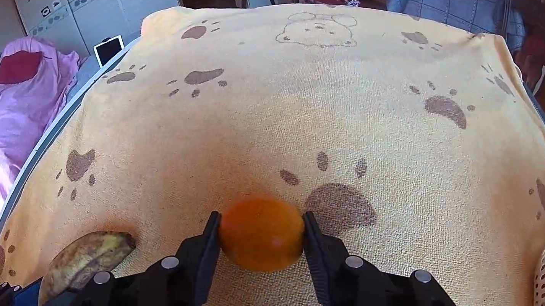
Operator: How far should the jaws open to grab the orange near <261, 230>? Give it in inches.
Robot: approximately 1.5 inches
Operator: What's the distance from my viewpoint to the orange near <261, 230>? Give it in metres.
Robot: approximately 0.098 metres
